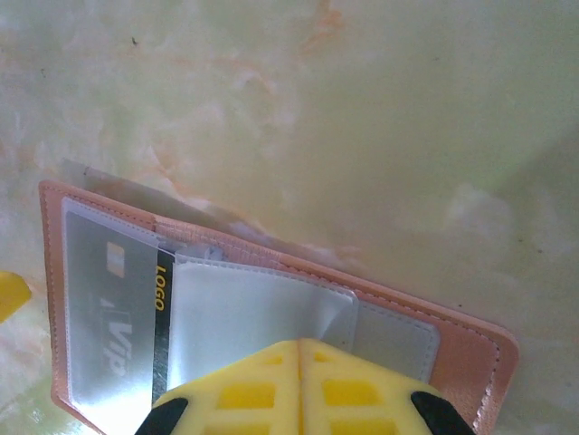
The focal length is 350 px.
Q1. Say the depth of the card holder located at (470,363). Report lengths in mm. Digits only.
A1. 79

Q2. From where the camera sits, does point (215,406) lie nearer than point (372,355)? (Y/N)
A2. Y

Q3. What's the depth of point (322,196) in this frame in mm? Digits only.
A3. 90

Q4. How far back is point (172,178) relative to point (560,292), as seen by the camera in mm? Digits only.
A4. 43

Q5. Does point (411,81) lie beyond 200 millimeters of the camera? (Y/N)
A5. N

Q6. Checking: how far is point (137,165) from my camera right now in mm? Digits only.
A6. 119

